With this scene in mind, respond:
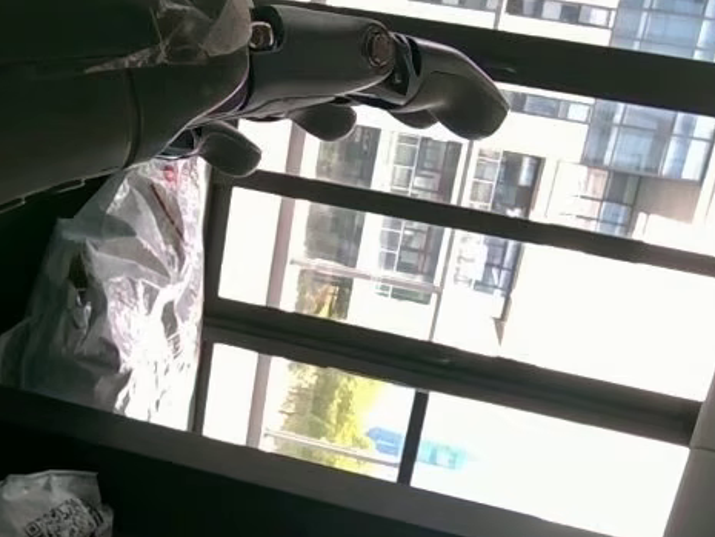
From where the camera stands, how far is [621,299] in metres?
2.147

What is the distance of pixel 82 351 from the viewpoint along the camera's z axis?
0.364 m

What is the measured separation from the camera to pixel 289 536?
1.000 ft

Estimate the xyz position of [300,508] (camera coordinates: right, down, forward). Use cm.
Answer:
(-2.7, 11.1, 30.2)

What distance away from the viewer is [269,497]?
11.96 inches

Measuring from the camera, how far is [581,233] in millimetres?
2130

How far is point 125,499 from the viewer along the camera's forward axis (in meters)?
0.317

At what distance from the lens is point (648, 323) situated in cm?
214.0

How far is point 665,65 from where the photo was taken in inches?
77.88

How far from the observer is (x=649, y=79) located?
199.2 centimetres

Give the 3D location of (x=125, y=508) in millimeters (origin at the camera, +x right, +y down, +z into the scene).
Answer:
(-115, 118, 318)
